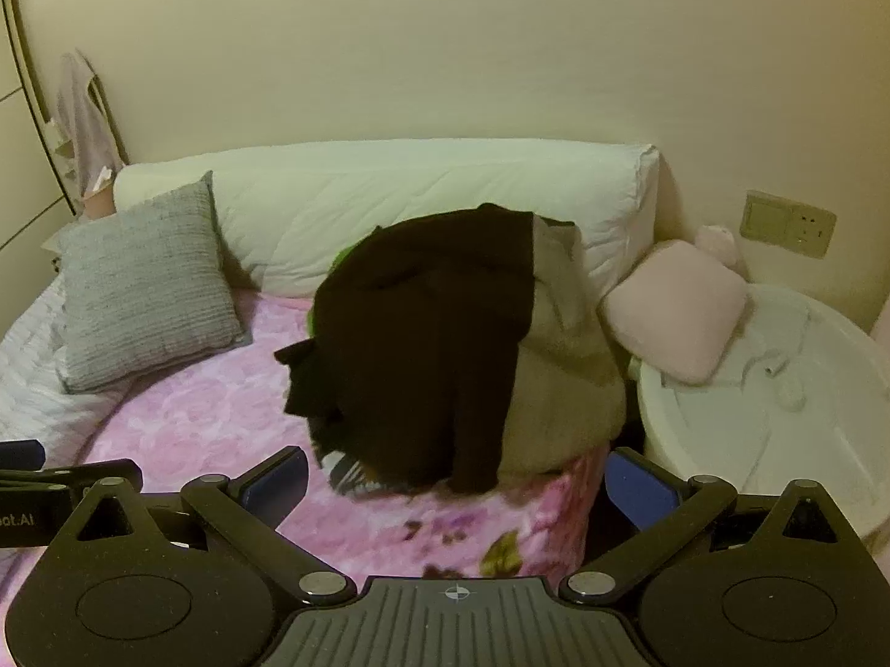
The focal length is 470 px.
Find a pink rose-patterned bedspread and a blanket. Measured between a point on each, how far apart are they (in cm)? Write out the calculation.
Pink rose-patterned bedspread: pixel (207, 416), depth ≈ 71.5 cm
Blanket: pixel (459, 344), depth ≈ 50.4 cm
Offset across the image ≈ 43.5 cm
Depth offset = 71.5 - 50.4 = 21.1 cm
Straight-line distance = sqrt(offset across the image^2 + depth offset^2) = sqrt(43.5^2 + 21.1^2) = 48.3 cm
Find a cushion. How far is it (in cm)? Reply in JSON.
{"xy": [673, 314], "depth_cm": 59.0}
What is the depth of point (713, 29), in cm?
45.7
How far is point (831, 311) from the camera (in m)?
0.607
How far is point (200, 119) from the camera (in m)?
0.961
